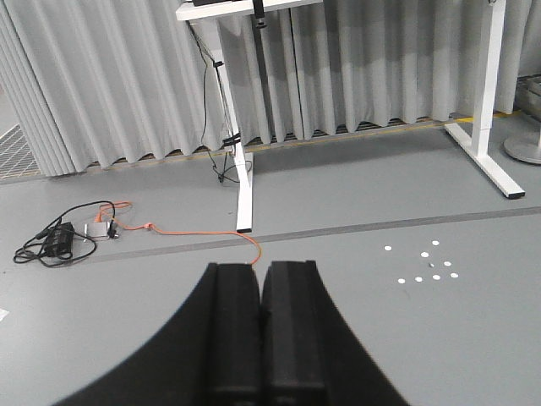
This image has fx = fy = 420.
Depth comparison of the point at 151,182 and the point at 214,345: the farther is the point at 151,182.
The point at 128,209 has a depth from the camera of 2.0 m.
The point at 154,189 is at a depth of 2.1 m.
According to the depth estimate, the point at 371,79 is 2.1 m from the camera.
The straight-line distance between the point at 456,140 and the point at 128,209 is 1.6 m.
